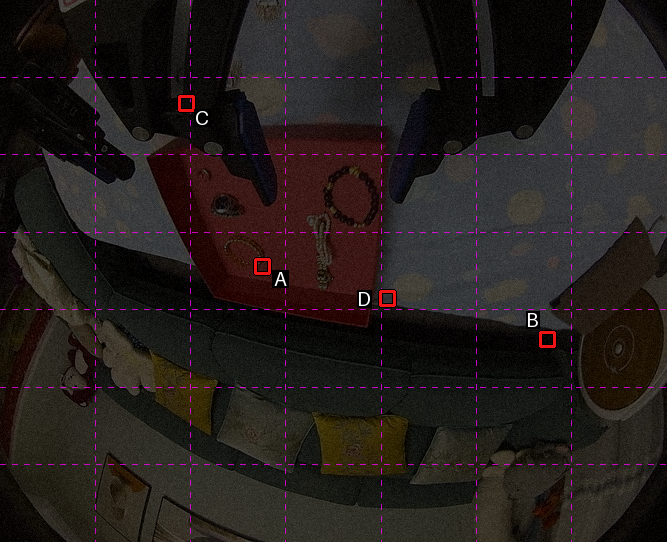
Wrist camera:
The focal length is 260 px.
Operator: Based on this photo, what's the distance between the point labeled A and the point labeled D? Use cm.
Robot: Approx. 18.5 cm
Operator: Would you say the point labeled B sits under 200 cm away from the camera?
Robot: Yes
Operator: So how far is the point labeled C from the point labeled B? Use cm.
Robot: Approx. 151.4 cm
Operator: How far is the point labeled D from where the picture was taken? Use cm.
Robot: Approx. 35.0 cm
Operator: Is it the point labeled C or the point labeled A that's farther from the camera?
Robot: The point labeled A
